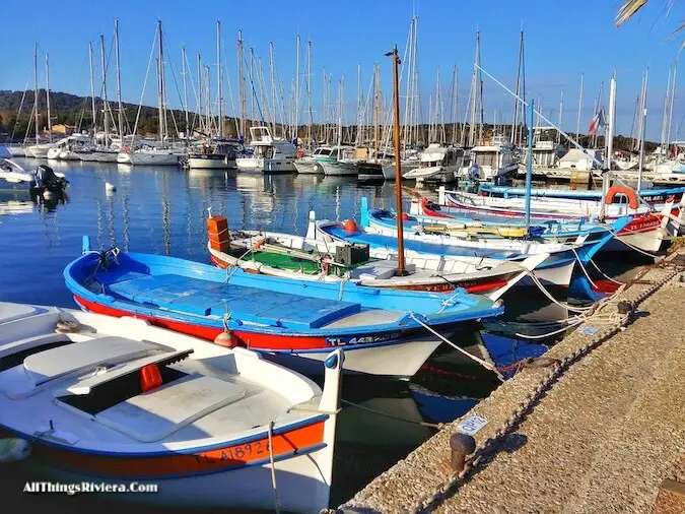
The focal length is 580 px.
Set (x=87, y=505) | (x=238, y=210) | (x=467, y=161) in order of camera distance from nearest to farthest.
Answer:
(x=87, y=505)
(x=238, y=210)
(x=467, y=161)

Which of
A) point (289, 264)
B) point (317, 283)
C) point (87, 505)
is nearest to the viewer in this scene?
point (87, 505)

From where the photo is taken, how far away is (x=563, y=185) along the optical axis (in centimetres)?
5325

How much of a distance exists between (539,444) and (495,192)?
32393mm

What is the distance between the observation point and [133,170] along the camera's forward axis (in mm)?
66062

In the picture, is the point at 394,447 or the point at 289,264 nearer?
the point at 394,447

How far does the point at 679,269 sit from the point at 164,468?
1392 centimetres

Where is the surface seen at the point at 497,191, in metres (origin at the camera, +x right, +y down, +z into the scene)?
(9.46, -3.99, 35.38)

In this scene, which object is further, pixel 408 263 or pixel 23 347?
pixel 408 263

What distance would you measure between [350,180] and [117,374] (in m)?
54.9

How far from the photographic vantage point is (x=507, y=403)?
6.82 metres

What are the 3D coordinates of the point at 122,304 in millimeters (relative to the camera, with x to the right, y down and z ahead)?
(-3839, 823, 10117)

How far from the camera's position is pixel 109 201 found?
124ft

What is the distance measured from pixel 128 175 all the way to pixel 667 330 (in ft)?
189

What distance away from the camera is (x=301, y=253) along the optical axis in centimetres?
1399

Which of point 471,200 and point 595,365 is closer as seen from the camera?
point 595,365

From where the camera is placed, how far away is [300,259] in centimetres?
1399

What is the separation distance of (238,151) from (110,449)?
7074 cm

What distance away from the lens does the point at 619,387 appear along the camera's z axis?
291 inches

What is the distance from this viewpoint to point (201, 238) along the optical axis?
25109 mm

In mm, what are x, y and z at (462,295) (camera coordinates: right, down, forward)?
(2101, 668, 10180)

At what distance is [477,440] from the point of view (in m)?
5.95

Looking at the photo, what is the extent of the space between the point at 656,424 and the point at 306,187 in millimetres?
46964
